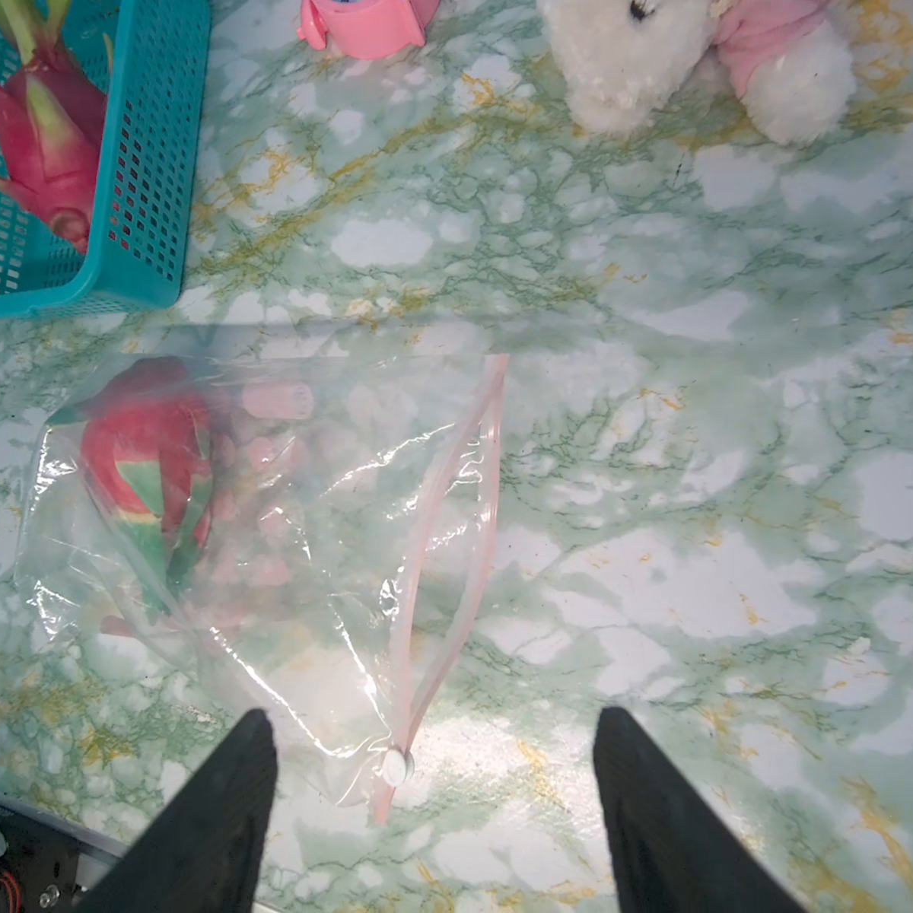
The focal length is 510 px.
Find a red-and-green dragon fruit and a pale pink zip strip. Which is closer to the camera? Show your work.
Red-and-green dragon fruit: pixel (147, 429), depth: about 36.0 cm
Pale pink zip strip: pixel (416, 701), depth: about 31.1 cm
Comparison: 31.1 < 36.0
Closer to the camera: pale pink zip strip
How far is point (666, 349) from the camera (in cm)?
32.0
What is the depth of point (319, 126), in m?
0.423
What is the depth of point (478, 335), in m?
0.357
